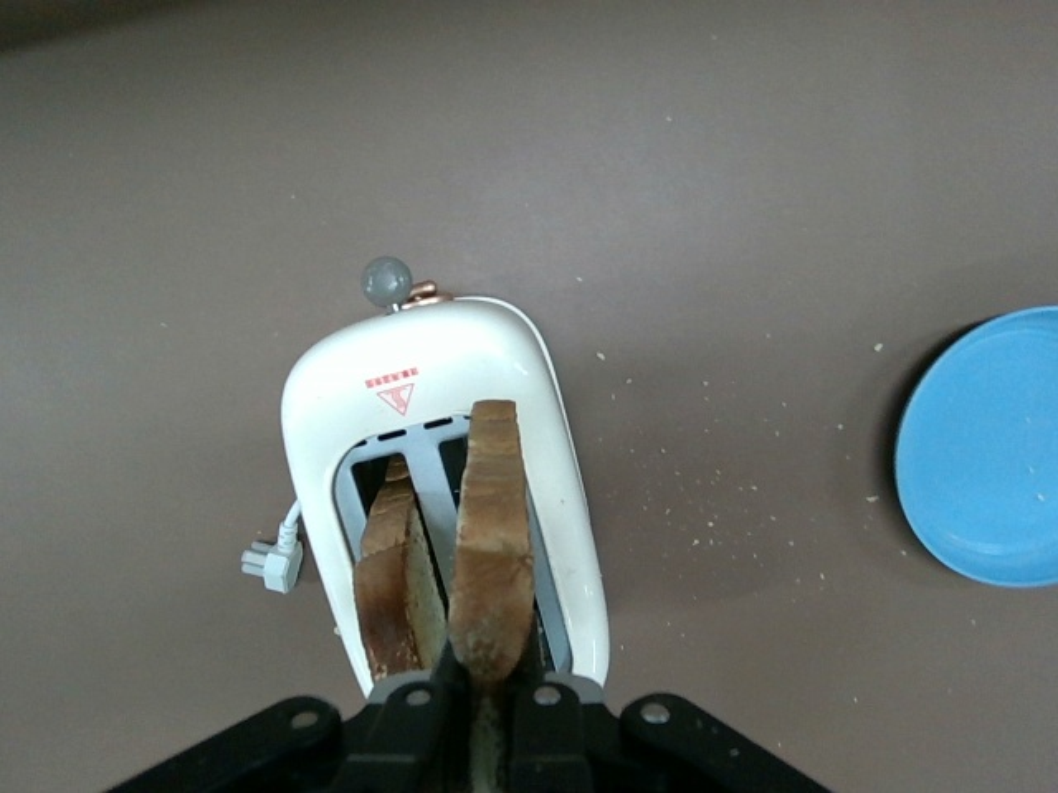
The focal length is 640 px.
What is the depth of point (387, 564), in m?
0.244
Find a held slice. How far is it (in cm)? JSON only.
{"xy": [491, 519], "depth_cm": 15.3}
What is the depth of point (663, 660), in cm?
48.4
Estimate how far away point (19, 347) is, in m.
0.438
